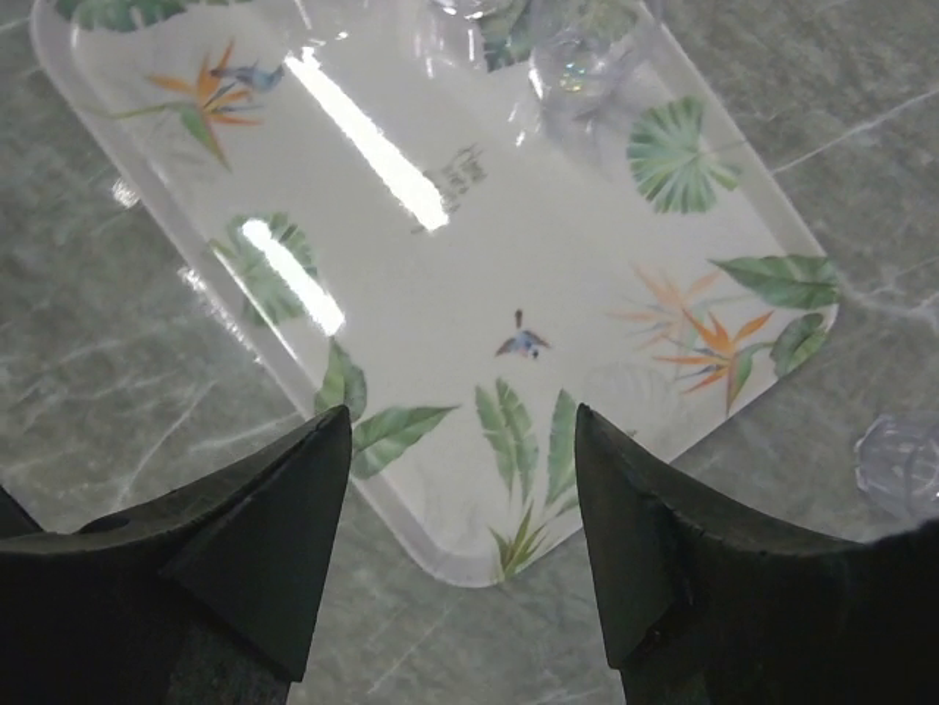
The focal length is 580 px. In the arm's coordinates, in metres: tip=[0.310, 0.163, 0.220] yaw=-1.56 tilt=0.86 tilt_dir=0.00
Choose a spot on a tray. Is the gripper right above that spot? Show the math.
Tray: at (435, 268)
Spot straight below the gripper: (473, 374)
Gap right in the picture ≈ -0.023 m
Gap up in the picture ≈ 0.065 m
Picture right, in the arm's axes = (cos(yaw), sin(yaw)) = (cos(-1.56), sin(-1.56)) = (0.011, -1.000)
Picture up, in the arm's axes = (-sin(yaw), cos(yaw)) = (1.000, 0.011)
Move = gap right × picture right + gap up × picture up = -0.023 × (0.011, -1.000) + 0.065 × (1.000, 0.011) = (0.065, 0.024) m
Goal = tip + move = (0.310, 0.163) + (0.065, 0.024) = (0.375, 0.187) m
Length of the move = √(0.065² + 0.024²) = 0.069 m
Lined up (within 0.02 m)? 0.069 ≥ 0.02, so no
